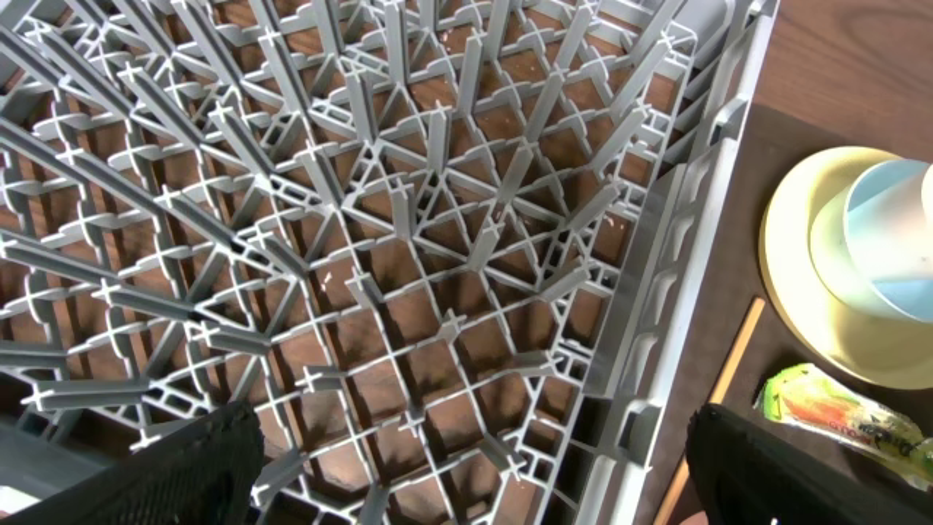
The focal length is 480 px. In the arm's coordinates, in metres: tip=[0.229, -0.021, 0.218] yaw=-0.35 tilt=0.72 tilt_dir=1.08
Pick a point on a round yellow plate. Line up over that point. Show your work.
Round yellow plate: pixel (876, 347)
Spot straight below the gripper: (426, 399)
Gap right in the image ≈ 0.334 m
Gap up in the image ≈ 0.040 m
Image right, in the arm's axes = (cos(yaw), sin(yaw)) = (cos(-0.35), sin(-0.35)) = (0.939, -0.343)
Image up, in the arm's axes = (-sin(yaw), cos(yaw)) = (0.343, 0.939)
Move = gap right × image right + gap up × image up = 0.334 × (0.939, -0.343) + 0.040 × (0.343, 0.939) = (0.327, -0.077) m
New position = tip + move = (0.229, -0.021) + (0.327, -0.077) = (0.556, -0.098) m
Distance to move = √(0.327² + (-0.077)²) = 0.336 m
Lined up before moving (within 0.02 m)? 0.336 ≥ 0.02, so no
